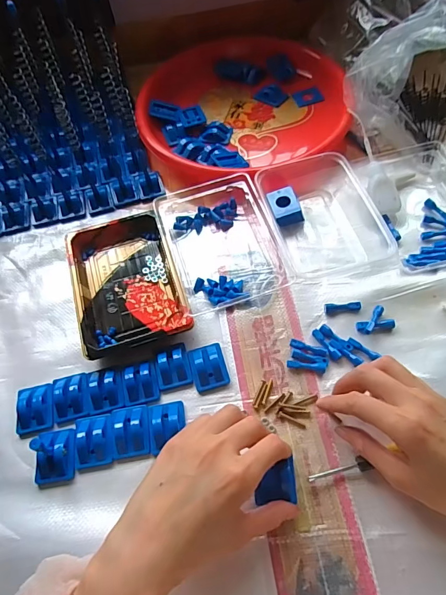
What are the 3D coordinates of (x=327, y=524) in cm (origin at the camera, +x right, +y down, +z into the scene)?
(8.5, 18.5, 32.4)

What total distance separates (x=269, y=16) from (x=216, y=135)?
26.0 cm

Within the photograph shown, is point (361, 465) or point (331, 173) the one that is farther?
point (331, 173)

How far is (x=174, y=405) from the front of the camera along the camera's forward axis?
37.8 centimetres

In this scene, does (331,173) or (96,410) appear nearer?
(96,410)

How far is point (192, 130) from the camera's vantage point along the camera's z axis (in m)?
0.581

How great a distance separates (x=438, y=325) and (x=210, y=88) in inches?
19.16

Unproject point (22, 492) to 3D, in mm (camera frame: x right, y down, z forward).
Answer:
(-178, 173, 353)

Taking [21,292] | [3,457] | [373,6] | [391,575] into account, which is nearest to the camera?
[391,575]

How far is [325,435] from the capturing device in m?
0.359

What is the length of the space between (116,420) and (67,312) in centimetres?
14.7

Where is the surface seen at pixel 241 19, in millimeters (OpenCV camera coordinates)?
(31, -466, 666)

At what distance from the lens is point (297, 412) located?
36.9 centimetres

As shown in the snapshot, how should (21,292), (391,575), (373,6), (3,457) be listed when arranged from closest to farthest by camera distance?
(391,575) → (3,457) → (21,292) → (373,6)

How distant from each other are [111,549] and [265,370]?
20.0 cm

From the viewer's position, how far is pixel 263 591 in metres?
0.304

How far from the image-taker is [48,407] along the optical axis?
1.253ft

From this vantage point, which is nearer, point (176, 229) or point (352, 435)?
point (352, 435)

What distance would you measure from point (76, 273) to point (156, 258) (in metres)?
0.089

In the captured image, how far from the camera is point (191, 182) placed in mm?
520

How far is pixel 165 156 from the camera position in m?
0.513

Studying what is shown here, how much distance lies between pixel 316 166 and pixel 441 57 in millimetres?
315

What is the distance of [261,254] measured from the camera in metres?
0.465
